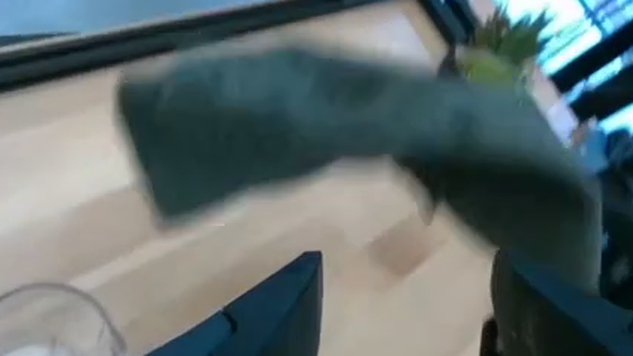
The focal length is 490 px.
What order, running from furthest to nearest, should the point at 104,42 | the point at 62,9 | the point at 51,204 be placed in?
the point at 62,9 → the point at 104,42 → the point at 51,204

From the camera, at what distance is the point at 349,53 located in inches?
22.36

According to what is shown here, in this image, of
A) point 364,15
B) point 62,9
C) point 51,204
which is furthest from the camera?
point 62,9

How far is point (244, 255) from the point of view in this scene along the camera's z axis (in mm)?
407

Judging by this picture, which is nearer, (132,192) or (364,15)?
(132,192)

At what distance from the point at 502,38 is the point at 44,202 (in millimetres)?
501

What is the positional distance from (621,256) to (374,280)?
248 mm

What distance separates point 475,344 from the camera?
0.48m

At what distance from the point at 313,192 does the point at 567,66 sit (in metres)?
1.29

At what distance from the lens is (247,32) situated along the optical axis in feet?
1.65

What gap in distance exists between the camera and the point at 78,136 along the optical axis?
1.262 feet

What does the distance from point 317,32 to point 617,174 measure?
39.1cm

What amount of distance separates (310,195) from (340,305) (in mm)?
106

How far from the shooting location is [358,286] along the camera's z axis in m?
0.44

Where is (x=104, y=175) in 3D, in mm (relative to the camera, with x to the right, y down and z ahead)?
(-162, -2, 381)

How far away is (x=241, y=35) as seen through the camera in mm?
501

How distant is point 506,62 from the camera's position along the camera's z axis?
567 mm

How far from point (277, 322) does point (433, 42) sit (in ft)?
2.11

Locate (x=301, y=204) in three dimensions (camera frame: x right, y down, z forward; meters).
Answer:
(-0.013, 0.024, 0.453)

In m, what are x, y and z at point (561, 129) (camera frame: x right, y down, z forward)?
(0.370, -0.074, 0.707)

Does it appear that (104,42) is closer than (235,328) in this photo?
No

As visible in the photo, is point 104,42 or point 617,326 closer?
point 617,326

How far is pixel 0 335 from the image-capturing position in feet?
1.02
